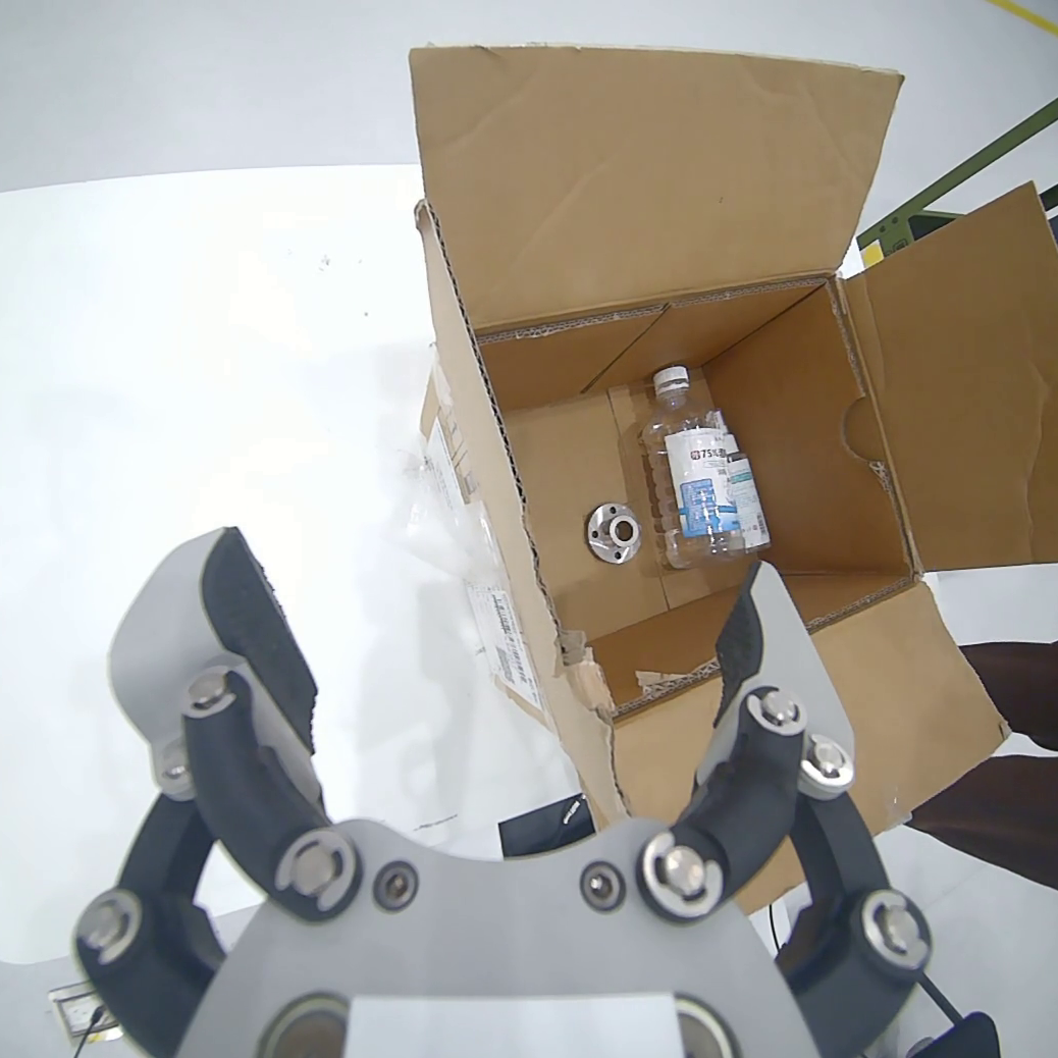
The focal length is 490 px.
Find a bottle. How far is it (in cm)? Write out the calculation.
Location: (697, 478)
Endpoints: (671, 367), (704, 563)
Apparent span = √((704 − 671)² + (563 − 367)²) = 199 px
True span ≈ 18.0 cm
Depth = focal length × true span ÷ apparent span = 490 × 18.0 ÷ 199 = 44.3 cm
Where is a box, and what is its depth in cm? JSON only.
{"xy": [647, 184], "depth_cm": 25.3}
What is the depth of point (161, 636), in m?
0.083
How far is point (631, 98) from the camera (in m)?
0.223
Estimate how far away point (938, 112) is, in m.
1.594
